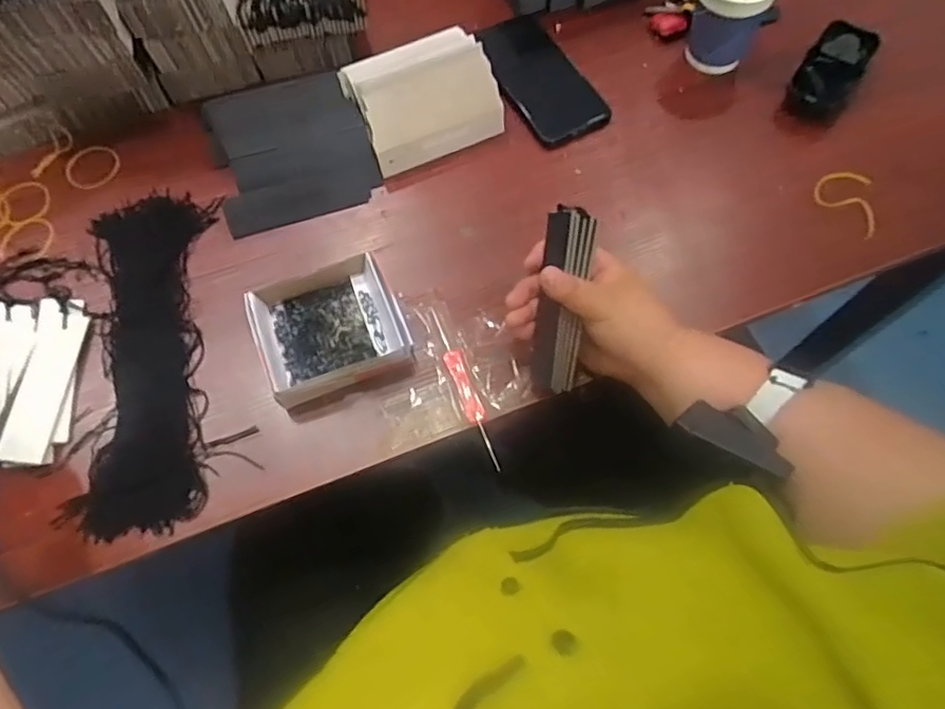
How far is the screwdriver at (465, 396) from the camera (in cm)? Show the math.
Opposite edges: (433, 307), (499, 472)
Physical size across the view: about 14.4 cm
Size in pixels = sqrt((499 - 433)^2 + (472 - 307)^2) = 178 px
Focal length: about 630 px
Depth = focal length * physical size / size in pixels = 630 * 14.4 / 178 = 51.0 cm
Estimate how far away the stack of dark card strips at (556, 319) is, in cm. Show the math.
Opposite edges: (574, 206), (549, 396)
Physical size across the view: about 14.4 cm
Size in pixels = sqrt((574 - 549)^2 + (396 - 206)^2) = 192 px
Depth = focal length * physical size / size in pixels = 630 * 14.4 / 192 = 47.2 cm
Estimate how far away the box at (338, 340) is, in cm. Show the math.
Opposite edges: (259, 357), (399, 306)
Physical size across the view: about 12.4 cm
Size in pixels = sqrt((399 - 259)^2 + (357 - 306)^2) = 149 px
Depth = focal length * physical size / size in pixels = 630 * 12.4 / 149 = 52.4 cm
